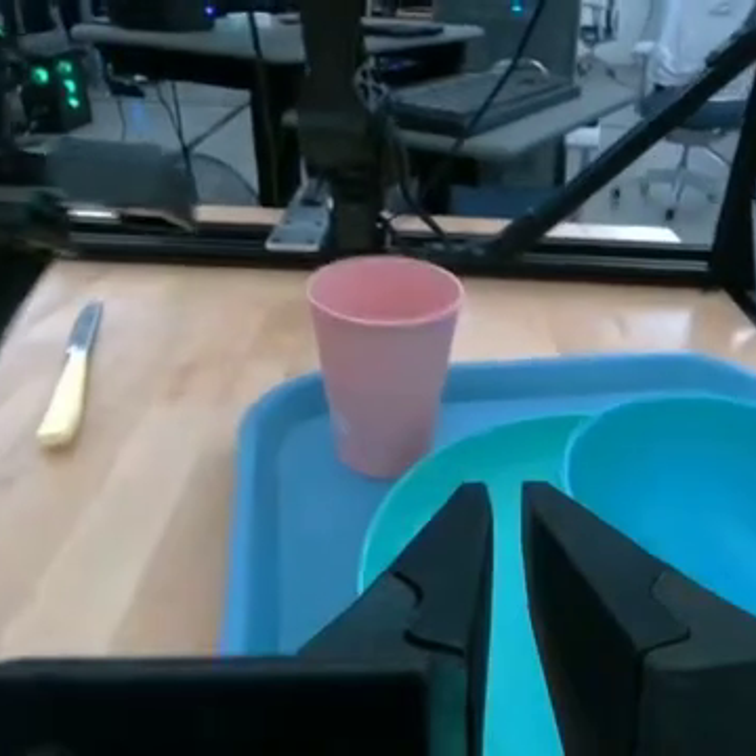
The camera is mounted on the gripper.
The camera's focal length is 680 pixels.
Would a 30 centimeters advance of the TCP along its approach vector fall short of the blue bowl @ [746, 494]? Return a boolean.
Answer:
False
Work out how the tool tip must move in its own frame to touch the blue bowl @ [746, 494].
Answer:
It's 13.7 centimeters to the right, 10.3 centimeters down and 18.9 centimeters forward.
